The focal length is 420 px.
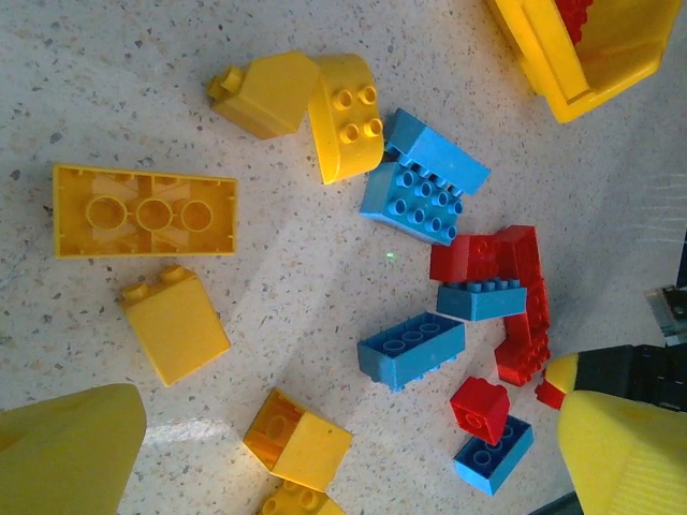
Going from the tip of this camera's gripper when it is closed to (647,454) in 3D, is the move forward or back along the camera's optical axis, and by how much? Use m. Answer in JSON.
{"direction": "back", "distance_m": 0.027}

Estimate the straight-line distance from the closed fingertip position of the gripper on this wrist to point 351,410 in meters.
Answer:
0.175

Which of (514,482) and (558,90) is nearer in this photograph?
(558,90)

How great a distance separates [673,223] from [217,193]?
680mm

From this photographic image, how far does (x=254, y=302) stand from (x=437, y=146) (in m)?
0.128

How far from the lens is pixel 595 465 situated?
80 mm

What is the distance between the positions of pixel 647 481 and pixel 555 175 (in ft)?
1.175

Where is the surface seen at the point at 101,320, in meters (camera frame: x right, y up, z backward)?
(-0.098, -0.026, -0.168)

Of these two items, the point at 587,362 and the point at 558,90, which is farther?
the point at 587,362

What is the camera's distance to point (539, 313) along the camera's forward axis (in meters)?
0.341

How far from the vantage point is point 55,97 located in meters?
0.150

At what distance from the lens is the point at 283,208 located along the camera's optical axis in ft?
0.699

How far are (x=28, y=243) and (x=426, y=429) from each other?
0.268 m

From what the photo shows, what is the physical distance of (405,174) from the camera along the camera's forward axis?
23.0cm

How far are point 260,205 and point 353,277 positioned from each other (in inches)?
2.85

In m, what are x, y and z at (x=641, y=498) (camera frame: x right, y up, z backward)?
(0.049, -0.039, -0.068)

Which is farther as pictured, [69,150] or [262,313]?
[262,313]

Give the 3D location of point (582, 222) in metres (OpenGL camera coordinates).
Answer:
(0.242, 0.035, -0.420)

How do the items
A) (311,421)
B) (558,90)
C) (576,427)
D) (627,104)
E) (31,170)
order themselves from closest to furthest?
(576,427), (31,170), (311,421), (558,90), (627,104)

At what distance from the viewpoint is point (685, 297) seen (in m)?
0.331

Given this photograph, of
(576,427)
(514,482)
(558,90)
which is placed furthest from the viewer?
(514,482)

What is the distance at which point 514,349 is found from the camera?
34.4 centimetres

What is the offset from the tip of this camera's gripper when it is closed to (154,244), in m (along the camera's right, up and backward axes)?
(-0.074, 0.039, -0.067)

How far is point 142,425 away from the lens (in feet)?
0.311

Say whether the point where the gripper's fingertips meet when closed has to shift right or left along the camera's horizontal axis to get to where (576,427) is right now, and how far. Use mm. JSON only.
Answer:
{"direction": "right", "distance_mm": 47}

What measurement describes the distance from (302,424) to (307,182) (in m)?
0.120

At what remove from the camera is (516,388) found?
14.87 inches
